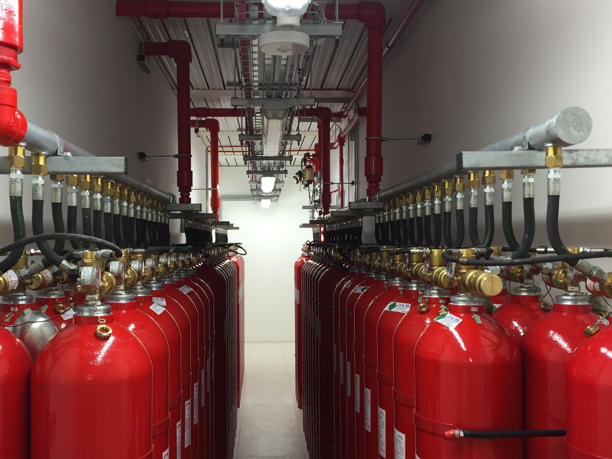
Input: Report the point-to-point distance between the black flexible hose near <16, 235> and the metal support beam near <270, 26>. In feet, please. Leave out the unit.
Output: 4.6
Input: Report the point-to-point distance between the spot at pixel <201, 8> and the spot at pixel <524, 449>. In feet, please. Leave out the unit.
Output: 9.5
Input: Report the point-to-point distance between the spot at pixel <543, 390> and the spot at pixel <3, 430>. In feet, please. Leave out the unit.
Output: 4.8
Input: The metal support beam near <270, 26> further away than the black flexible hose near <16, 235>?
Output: Yes.
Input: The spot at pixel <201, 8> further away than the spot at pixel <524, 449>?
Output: Yes.
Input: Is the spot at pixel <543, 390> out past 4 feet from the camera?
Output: Yes.
